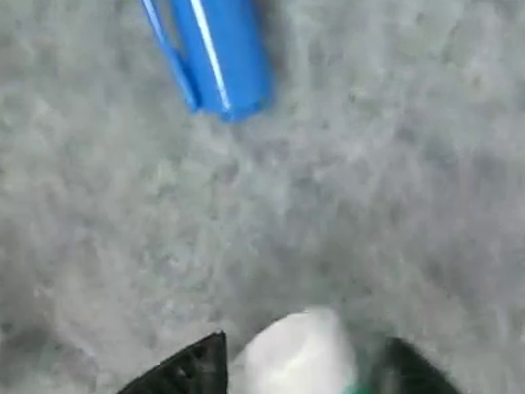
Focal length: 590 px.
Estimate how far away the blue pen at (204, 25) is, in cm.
9.3
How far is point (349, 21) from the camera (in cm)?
10.0
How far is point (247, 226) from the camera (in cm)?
11.6
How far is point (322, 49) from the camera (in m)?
0.10
